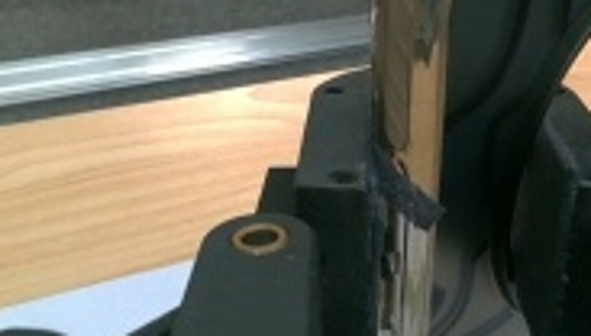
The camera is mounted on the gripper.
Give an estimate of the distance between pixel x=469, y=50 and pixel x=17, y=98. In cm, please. 121.0
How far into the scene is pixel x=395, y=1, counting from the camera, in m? 0.075
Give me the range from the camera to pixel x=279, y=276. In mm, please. 68
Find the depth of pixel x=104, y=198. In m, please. 0.322
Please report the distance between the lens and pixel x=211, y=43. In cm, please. 131.4
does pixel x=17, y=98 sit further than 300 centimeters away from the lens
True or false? False
